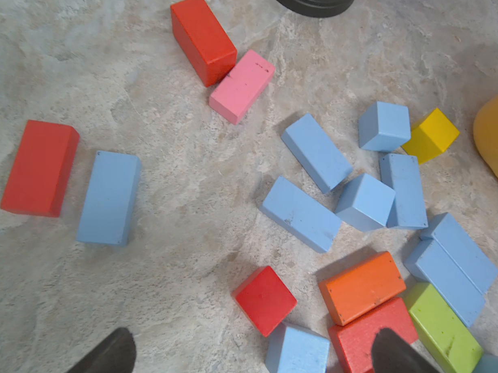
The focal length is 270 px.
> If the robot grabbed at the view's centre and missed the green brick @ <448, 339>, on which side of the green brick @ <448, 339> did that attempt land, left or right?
left
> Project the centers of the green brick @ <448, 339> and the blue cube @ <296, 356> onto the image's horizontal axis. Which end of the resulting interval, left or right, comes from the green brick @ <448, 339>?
right
